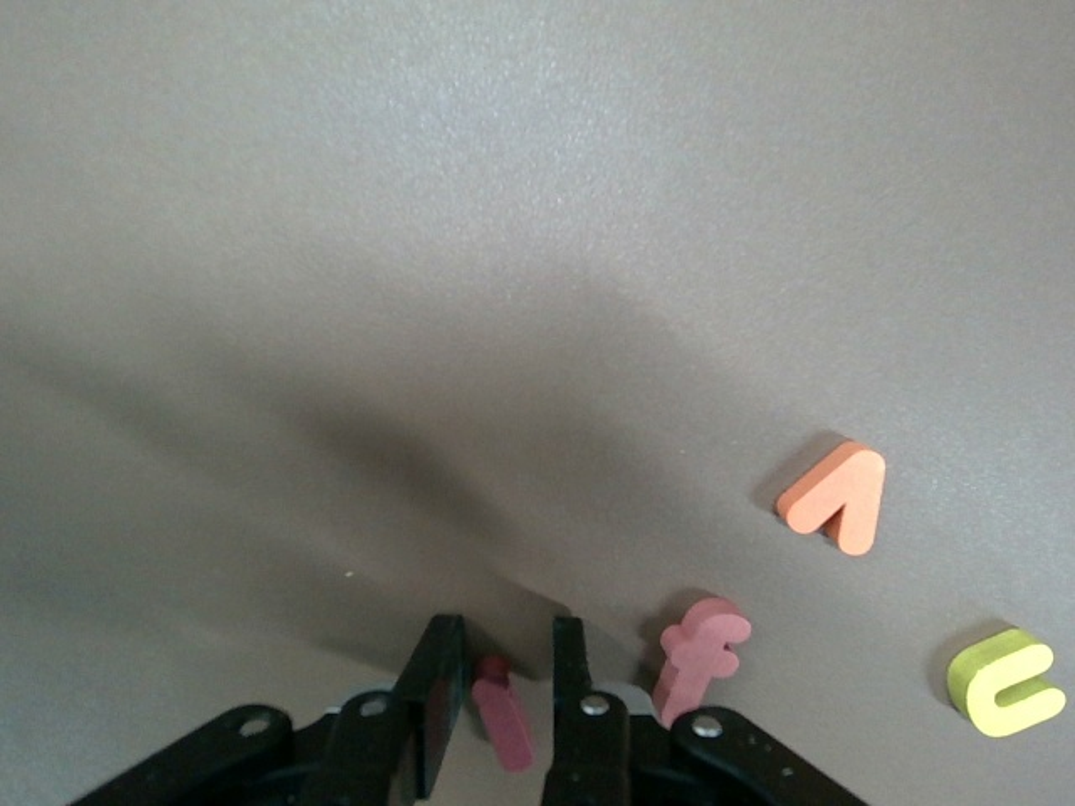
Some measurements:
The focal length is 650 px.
Does a 30 millimeters opening suffice to grasp the pink f-shaped letter at column 697, row 655 across its width? yes
Find the depth of the pink f-shaped letter at column 697, row 655. A rough figure will do. Around 152 millimeters.
